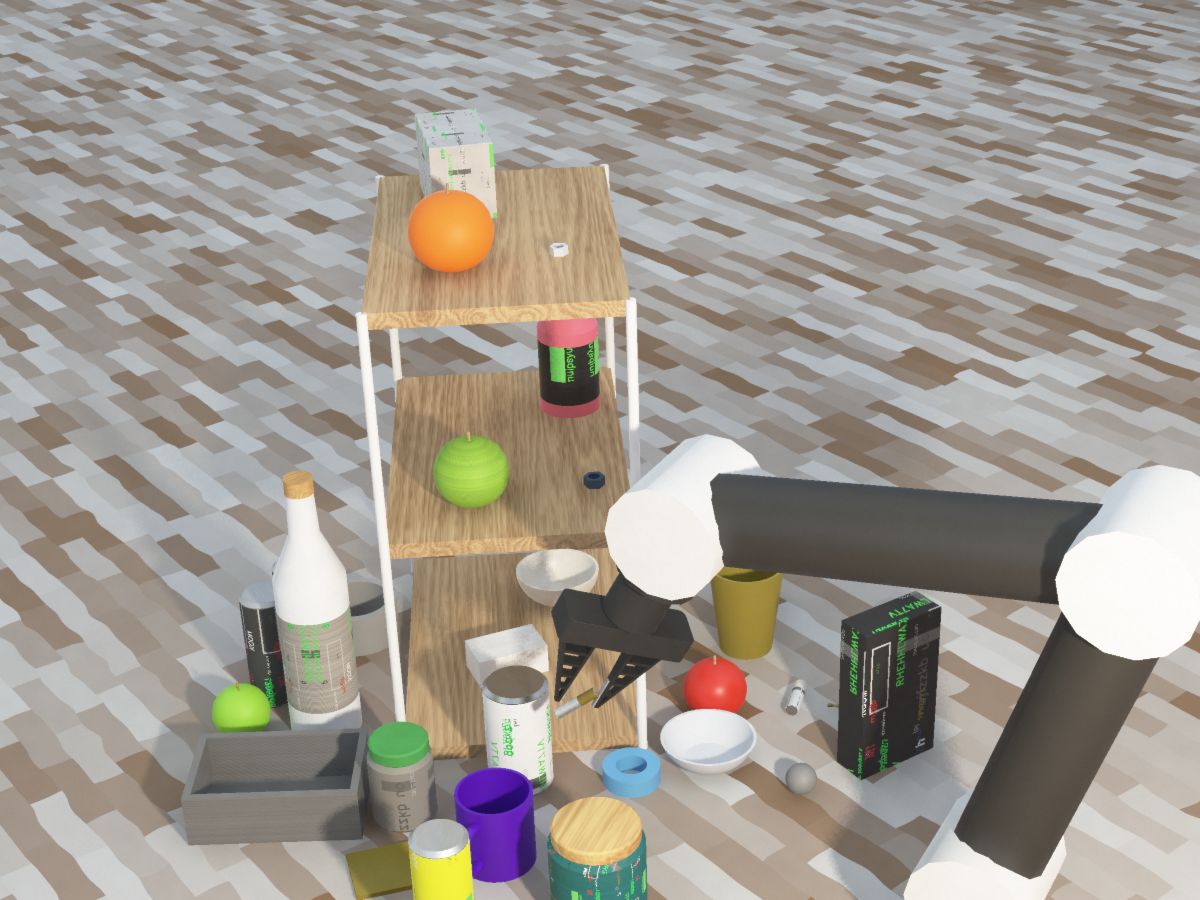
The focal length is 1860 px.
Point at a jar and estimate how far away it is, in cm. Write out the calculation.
Position in the image: (401, 776)
Edge pixels: (396, 722), (406, 831)
Apparent span = sqrt((406 - 396)^2 + (831 - 722)^2) = 109 px
True span: about 10.7 cm
Distance = focal length * true span / apparent span = 1860 * 10.7 / 109 = 182.6 cm
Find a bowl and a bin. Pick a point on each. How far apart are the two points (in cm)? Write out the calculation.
Bowl: pixel (708, 740), depth: about 195.1 cm
Bin: pixel (277, 787), depth: about 190.7 cm
Offset in the image plane: about 44.5 cm
Depth offset = 195.1 - 190.7 = 4.4 cm
Straight-line distance = sqrt(offset in the image plane^2 + depth offset^2) = sqrt(44.5^2 + 4.4^2) = 44.7 cm
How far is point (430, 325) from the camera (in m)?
1.722
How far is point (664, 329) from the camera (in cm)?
292.8
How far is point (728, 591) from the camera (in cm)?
204.6
